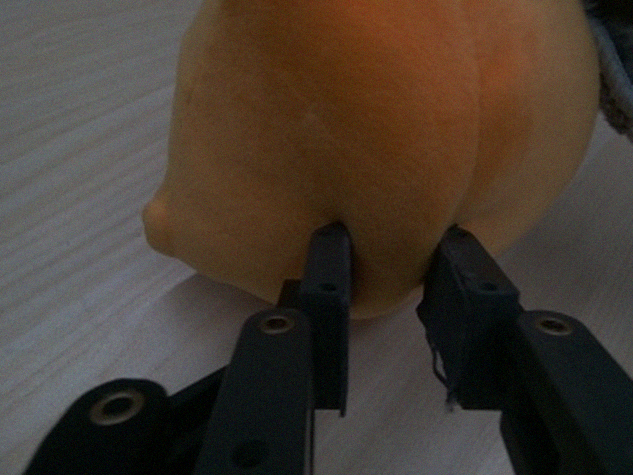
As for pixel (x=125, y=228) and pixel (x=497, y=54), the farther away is pixel (x=125, y=228).
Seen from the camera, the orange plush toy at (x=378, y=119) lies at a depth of 95 millimeters.
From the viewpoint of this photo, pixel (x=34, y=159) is 185 millimeters away.
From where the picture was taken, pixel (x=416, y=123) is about 94 millimeters away.
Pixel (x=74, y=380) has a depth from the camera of 137 millimeters.
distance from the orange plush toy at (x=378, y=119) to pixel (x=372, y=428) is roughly 96 millimeters
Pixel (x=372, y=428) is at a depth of 136 millimeters.
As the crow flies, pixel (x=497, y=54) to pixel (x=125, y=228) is 142 millimeters.
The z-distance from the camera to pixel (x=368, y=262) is 97 millimeters.
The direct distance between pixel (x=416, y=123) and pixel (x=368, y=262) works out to 33 millimeters.
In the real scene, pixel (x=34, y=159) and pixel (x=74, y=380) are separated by 99 millimeters, point to point.
